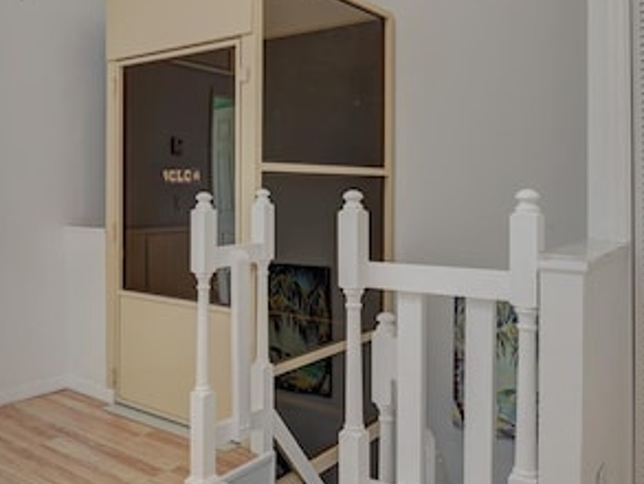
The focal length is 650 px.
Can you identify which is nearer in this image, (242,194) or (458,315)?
(242,194)

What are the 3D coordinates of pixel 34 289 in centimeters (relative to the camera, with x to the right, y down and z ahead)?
(-172, 28, 374)

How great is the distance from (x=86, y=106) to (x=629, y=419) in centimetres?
331

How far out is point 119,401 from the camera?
144 inches

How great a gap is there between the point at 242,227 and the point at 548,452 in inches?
65.4

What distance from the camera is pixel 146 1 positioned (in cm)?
332

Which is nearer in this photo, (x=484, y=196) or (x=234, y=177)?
(x=234, y=177)

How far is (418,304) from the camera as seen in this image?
2260 mm

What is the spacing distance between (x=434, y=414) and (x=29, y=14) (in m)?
3.37

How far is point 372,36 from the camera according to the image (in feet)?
12.8

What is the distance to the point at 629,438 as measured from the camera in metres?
2.55

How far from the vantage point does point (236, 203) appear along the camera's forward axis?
318 centimetres

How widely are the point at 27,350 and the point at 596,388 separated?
3.04 meters

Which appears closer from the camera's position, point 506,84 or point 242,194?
point 242,194

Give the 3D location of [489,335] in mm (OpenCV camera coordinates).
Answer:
(502, 280, 2107)

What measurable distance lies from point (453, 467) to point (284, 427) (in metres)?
1.27

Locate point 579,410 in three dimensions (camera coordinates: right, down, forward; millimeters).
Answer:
(695, 454, 1930)

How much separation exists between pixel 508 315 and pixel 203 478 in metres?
1.91

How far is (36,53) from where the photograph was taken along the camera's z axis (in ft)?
11.9

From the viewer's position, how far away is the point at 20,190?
11.9 feet

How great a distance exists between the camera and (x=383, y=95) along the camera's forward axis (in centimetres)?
405
